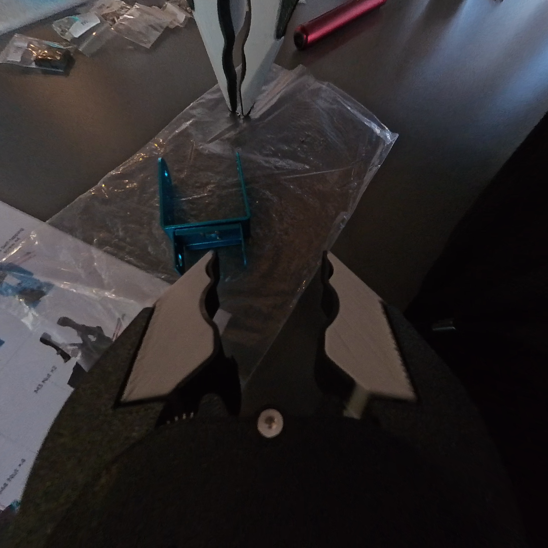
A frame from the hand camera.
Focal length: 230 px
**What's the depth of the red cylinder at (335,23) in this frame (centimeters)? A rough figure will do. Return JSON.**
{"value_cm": 26}

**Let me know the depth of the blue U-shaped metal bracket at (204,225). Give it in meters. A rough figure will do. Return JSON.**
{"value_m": 0.15}

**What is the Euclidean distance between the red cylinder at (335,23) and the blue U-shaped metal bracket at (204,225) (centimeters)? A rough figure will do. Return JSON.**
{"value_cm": 30}

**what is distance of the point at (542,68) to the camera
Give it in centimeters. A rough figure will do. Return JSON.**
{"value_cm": 29}

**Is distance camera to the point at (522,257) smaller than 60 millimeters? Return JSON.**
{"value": false}

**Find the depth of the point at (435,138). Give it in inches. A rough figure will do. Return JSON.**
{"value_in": 9}

